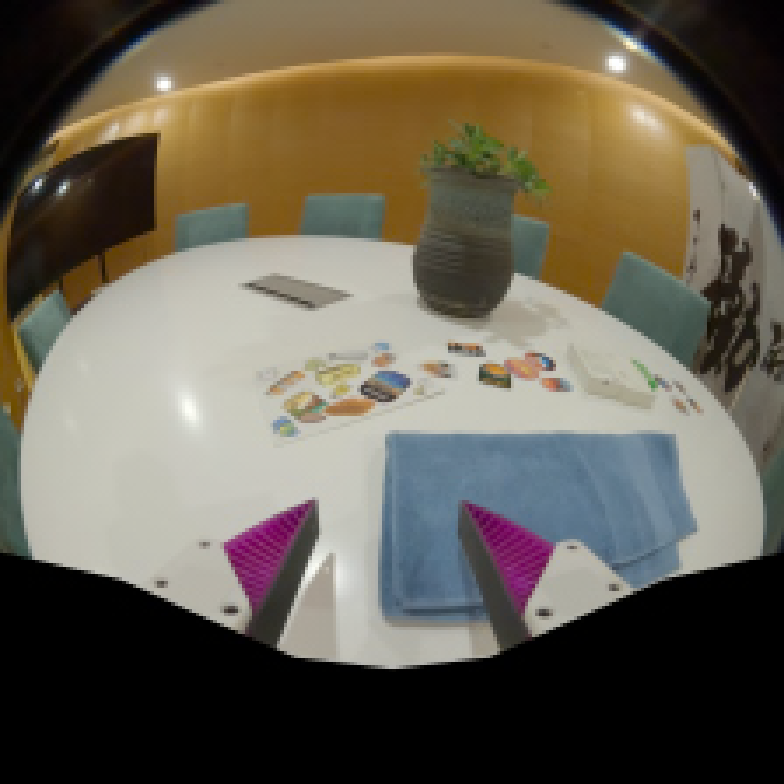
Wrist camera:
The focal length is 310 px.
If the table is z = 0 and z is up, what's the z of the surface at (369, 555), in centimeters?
approximately 0 cm
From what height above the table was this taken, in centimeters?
approximately 22 cm
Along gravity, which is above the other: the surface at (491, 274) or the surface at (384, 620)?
the surface at (491, 274)
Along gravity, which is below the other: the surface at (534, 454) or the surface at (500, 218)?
the surface at (534, 454)
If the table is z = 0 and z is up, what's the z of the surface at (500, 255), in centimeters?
approximately 14 cm
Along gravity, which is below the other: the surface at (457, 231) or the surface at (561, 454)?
the surface at (561, 454)
